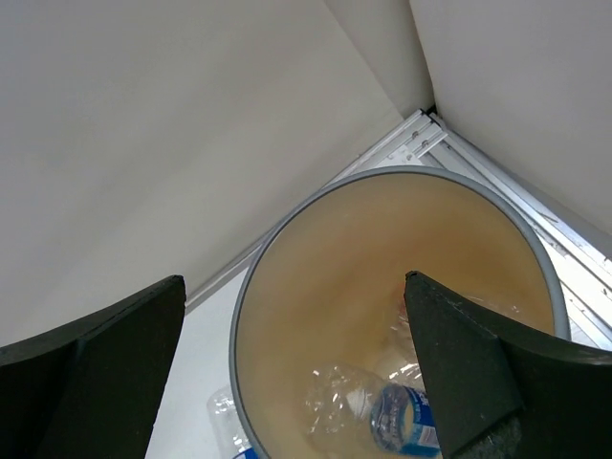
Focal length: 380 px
- For this image, determine the depth of point 63,368.
- 0.075 m
- How far back from the lens is point 567,28?
- 0.295 m
- Which is the more distant of point 114,269 and point 93,192?
- point 114,269
- Depth of point 386,177 from the viewer?
- 0.300 m
